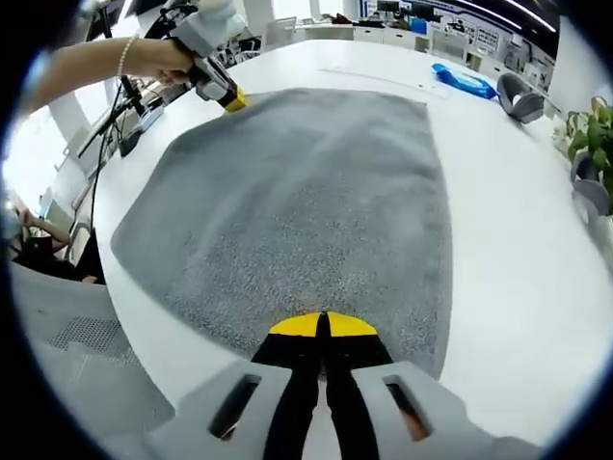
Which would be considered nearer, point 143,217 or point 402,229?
point 402,229

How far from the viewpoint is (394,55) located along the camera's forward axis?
0.45 metres

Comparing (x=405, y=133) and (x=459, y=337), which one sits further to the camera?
(x=405, y=133)

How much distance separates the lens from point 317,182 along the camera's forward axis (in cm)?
17.0

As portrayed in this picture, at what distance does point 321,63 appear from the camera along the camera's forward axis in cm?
40.2

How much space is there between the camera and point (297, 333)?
0.284 ft

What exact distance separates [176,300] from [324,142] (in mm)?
197

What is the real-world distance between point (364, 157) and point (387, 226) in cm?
7.3

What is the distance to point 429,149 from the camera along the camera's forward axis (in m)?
0.18

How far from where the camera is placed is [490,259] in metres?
0.12

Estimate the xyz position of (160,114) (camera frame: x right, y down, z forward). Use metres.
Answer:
(-0.444, -0.337, 0.418)

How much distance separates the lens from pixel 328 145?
0.19 m

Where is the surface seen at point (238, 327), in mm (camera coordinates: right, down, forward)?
(-45, 64, 118)

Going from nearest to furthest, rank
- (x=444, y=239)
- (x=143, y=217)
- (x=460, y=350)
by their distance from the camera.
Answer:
(x=460, y=350)
(x=444, y=239)
(x=143, y=217)

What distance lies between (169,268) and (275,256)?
98 millimetres

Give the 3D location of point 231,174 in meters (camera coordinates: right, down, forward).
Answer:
(-0.073, -0.054, 0.185)

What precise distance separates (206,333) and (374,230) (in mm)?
143

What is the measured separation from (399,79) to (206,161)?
0.40m

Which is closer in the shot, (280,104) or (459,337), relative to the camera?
(459,337)

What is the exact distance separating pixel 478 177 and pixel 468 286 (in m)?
0.13

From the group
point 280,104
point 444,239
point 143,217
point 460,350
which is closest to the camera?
point 460,350

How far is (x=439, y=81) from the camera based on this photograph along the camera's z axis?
0.31 meters

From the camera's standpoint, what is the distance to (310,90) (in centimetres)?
26.5
